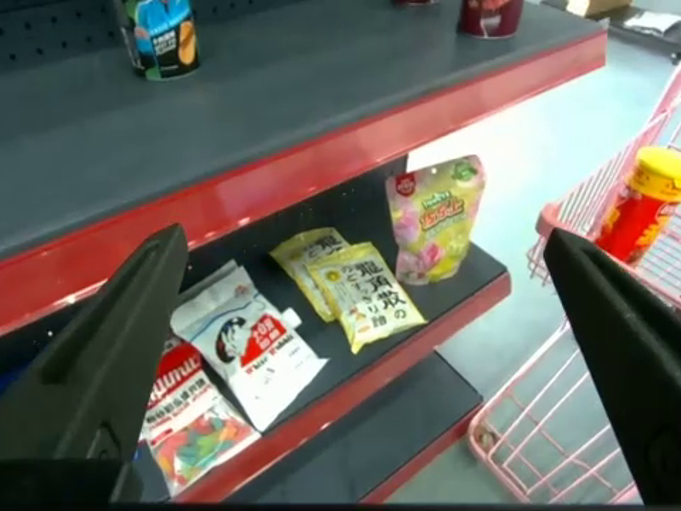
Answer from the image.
Is there a shelf in view?
=> yes
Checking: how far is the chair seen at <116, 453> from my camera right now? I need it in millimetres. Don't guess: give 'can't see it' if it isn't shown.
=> can't see it
